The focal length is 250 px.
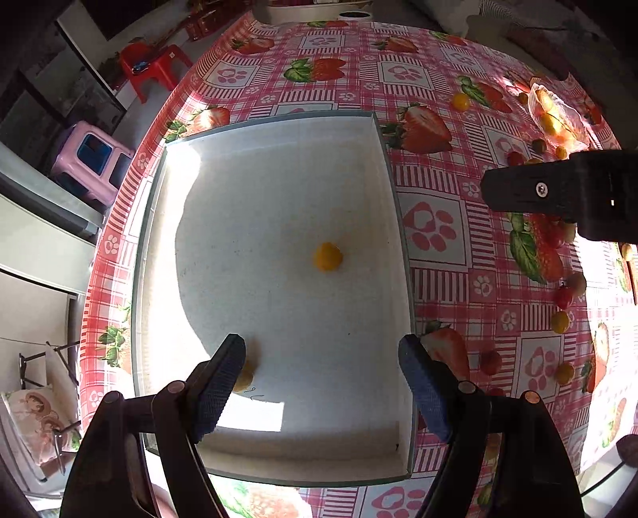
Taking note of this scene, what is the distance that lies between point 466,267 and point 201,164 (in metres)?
0.274

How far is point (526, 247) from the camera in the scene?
6.93 inches

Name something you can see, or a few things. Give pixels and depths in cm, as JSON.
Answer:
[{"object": "orange-yellow cherry tomato", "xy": [327, 256], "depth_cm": 17.0}, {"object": "grey-white tray", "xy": [389, 193], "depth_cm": 17.4}]

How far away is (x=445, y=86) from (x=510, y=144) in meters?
0.123

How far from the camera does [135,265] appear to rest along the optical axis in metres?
0.162

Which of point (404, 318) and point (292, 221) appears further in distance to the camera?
point (292, 221)

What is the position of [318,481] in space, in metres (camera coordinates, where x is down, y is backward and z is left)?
(0.139, -0.120, 0.002)

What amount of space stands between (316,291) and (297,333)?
0.110 ft

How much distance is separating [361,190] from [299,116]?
0.089 m

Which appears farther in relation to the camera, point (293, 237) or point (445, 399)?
point (293, 237)

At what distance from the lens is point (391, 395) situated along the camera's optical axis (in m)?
0.158

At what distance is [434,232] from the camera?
0.616ft

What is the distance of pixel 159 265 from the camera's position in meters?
0.189

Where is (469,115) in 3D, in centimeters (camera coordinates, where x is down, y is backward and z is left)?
(-19.5, -22.0, -18.4)

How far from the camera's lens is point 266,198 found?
203 millimetres

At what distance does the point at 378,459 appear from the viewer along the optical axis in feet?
0.473

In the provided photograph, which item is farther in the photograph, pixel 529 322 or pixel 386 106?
pixel 386 106

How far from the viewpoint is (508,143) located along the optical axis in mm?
207
